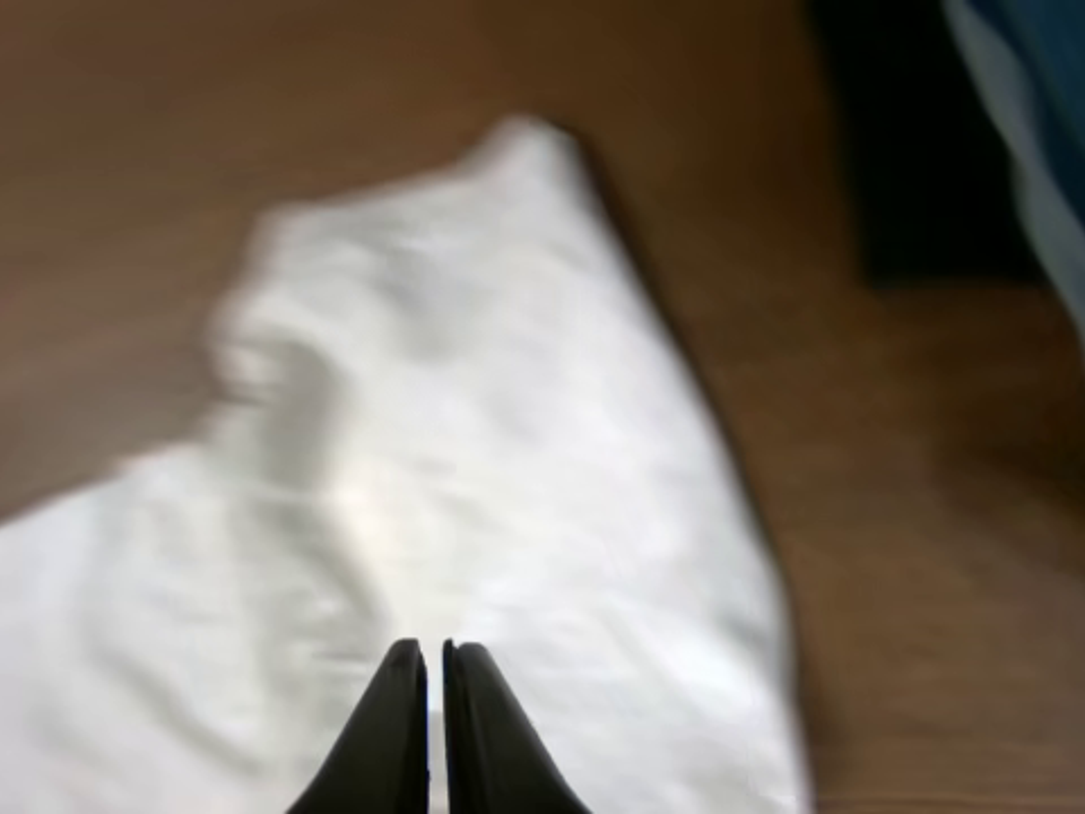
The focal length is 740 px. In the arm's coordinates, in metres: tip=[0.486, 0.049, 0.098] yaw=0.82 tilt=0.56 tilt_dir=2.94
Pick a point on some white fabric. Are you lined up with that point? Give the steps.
White fabric: pixel (453, 475)
Spot straight below the gripper: (571, 553)
Gap right in the image ≈ -0.033 m
Gap up in the image ≈ 0.020 m
Image right, in the arm's axes = (cos(yaw), sin(yaw)) = (cos(0.82), sin(0.82)) = (0.682, 0.731)
Image up, in the arm's axes = (-sin(yaw), cos(yaw)) = (-0.731, 0.682)
Move = gap right · image right + gap up · image up = -0.033 · (0.682, 0.731) + 0.020 · (-0.731, 0.682) = (-0.037, -0.010) m
New position = tip + move = (0.486, 0.049) + (-0.037, -0.010) = (0.449, 0.039) m
Distance to move = √((-0.037)² + (-0.010)²) = 0.038 m
Lined up (within 0.02 m)? 0.038 ≥ 0.02, so no
